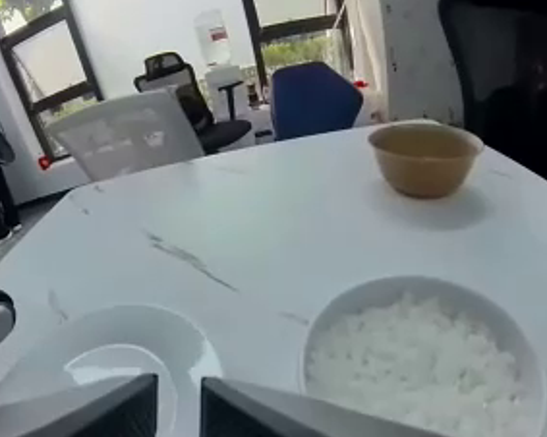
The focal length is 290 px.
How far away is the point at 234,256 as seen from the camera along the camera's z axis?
253 mm

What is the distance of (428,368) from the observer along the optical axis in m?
0.11

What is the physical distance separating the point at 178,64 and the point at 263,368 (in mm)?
2409

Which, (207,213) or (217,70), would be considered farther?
(217,70)

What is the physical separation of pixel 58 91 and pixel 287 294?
346.6 centimetres

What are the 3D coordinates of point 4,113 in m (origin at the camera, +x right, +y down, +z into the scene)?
(-2.709, -1.197, 2.124)

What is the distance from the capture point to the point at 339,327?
5.31 inches

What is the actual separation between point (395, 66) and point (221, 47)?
55.32 inches

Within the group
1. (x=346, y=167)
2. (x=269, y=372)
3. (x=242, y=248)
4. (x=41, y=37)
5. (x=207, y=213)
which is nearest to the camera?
(x=269, y=372)

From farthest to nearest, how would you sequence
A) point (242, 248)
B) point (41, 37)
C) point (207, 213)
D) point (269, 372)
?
1. point (41, 37)
2. point (207, 213)
3. point (242, 248)
4. point (269, 372)

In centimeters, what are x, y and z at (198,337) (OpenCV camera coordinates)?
(-4.4, 7.4, 16.7)

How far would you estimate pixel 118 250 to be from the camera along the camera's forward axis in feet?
0.92

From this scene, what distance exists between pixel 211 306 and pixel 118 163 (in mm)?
718

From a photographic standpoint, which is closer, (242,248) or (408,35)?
(242,248)

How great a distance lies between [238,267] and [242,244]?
3.2 cm

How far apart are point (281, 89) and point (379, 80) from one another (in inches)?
65.90

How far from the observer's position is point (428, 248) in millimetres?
235

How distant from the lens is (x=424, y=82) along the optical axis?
7.784 ft

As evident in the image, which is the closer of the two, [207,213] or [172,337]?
[172,337]

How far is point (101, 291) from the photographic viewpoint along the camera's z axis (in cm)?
22.4

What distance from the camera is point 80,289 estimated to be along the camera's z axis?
22.9 cm

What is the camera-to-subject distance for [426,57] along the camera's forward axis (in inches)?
89.72

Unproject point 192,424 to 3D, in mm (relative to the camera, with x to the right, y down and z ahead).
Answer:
(-35, 104, 123)
